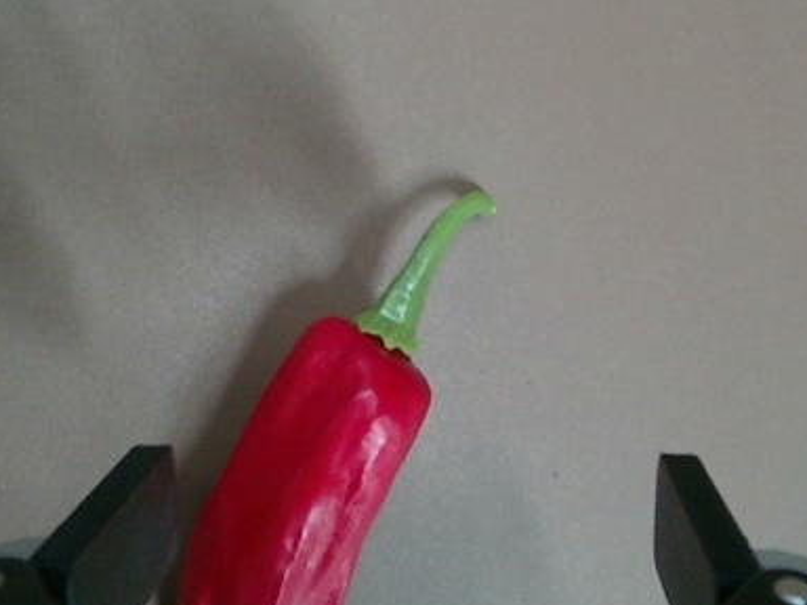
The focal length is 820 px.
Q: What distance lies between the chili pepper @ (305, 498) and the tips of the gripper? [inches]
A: 1.2 inches away.
